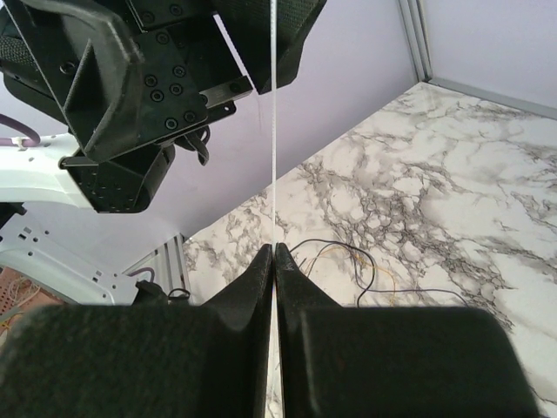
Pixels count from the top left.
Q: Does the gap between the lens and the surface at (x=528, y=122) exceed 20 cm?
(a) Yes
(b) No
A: (a)
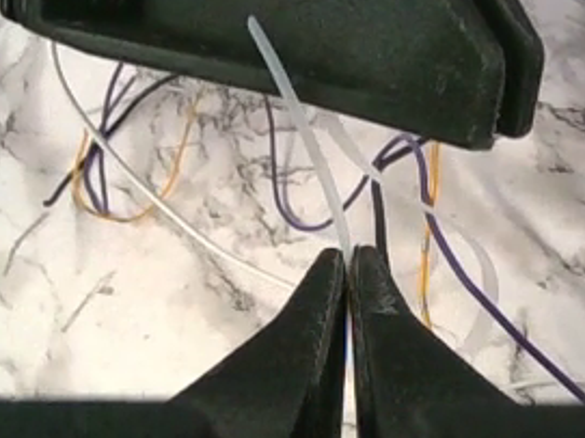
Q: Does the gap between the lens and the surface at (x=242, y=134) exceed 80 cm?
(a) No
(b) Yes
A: (a)
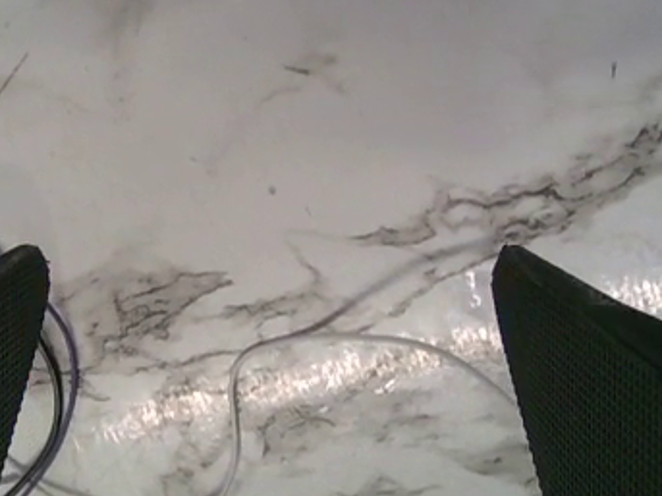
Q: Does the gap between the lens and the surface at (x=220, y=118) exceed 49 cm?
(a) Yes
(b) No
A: (b)
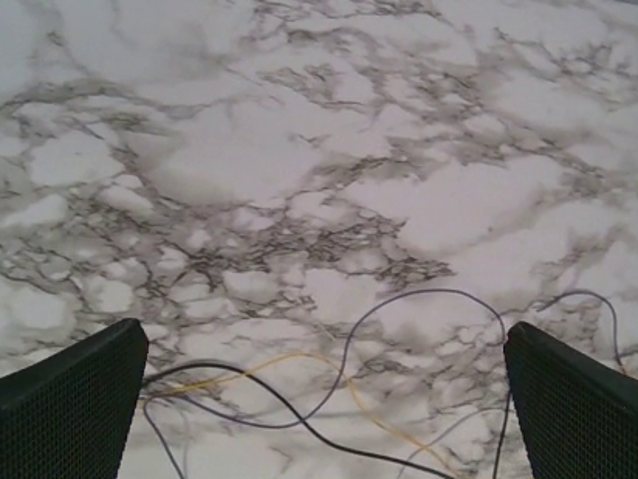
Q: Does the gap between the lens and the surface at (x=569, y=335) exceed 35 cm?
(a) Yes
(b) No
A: (a)
